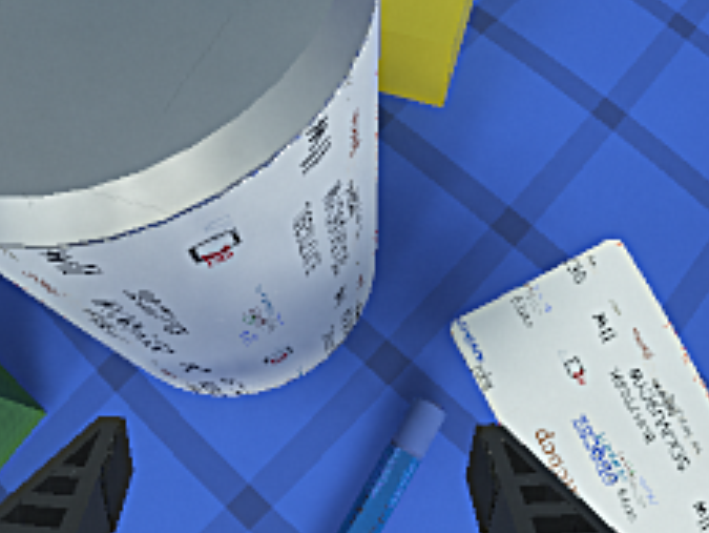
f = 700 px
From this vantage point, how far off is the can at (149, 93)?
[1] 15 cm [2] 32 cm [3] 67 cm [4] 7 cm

4

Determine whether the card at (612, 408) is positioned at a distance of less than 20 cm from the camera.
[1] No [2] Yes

2

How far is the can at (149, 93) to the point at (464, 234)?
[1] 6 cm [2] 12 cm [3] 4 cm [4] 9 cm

2

